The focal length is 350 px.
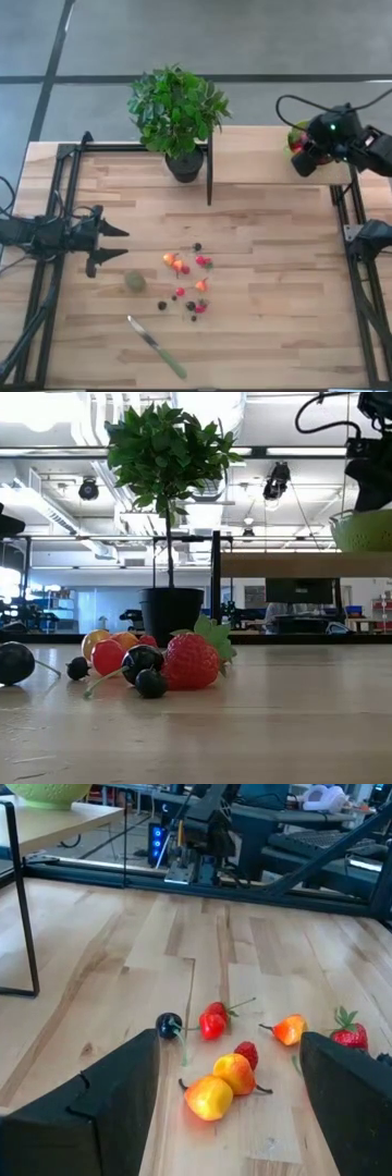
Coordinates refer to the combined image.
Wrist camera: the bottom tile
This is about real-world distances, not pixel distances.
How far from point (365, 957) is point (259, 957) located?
17.4 cm

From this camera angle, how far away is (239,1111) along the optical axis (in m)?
0.273

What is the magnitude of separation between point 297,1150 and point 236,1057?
78 mm

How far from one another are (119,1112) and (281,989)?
39.0 cm

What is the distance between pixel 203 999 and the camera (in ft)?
1.317

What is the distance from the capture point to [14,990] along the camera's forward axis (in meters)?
0.361

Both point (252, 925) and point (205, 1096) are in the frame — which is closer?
point (205, 1096)

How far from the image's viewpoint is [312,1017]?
0.396 m

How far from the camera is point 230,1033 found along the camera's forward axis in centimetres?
35.5

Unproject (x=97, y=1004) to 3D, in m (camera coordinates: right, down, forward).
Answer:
(-0.101, 0.025, 0.365)

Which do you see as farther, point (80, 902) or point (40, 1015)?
point (80, 902)

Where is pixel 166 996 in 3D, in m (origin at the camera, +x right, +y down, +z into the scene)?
(-0.033, 0.019, 0.397)

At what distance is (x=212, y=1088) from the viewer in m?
0.253

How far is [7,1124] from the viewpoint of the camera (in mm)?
36

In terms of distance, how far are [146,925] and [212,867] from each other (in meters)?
0.242

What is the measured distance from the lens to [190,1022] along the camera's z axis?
36.4 cm

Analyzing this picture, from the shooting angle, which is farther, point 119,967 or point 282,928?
point 282,928

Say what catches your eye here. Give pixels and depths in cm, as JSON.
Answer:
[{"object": "loose fruits", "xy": [224, 1074], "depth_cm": 27.3}]
